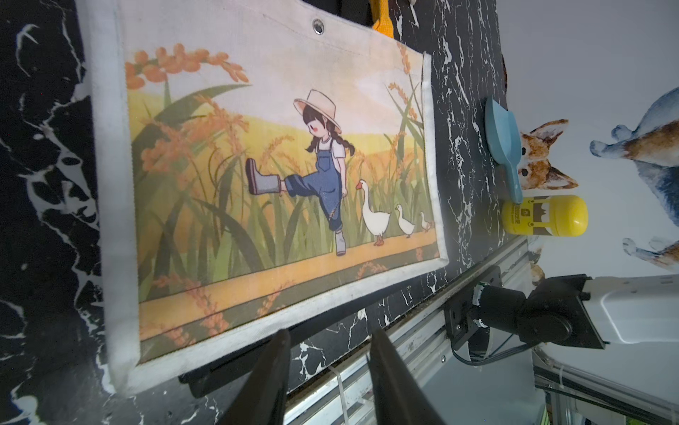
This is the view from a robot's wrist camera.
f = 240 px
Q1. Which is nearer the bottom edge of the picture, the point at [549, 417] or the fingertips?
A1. The point at [549, 417].

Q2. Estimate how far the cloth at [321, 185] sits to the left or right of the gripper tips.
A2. Left by 0.9cm.

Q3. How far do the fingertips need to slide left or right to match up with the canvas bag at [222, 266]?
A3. Left by 7.3cm.

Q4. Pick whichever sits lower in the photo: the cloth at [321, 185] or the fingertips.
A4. The fingertips.

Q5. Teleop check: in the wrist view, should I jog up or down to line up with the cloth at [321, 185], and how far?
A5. Up by 0.9cm.

